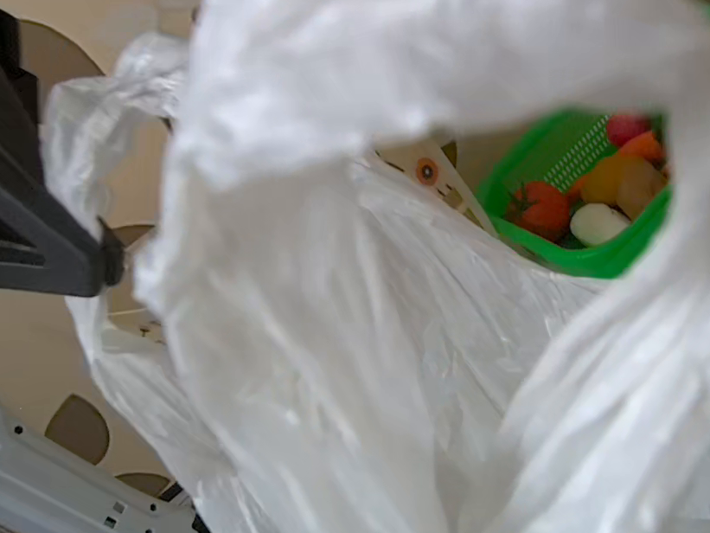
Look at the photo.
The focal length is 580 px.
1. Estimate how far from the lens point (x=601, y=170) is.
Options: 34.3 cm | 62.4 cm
62.4 cm
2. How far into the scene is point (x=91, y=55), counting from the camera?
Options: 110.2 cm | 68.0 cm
68.0 cm
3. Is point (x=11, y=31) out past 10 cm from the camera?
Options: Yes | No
Yes
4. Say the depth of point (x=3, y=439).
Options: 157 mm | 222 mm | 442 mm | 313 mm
442 mm
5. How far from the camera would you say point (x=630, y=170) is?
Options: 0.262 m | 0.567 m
0.567 m
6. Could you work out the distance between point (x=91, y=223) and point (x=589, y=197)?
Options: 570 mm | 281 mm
570 mm
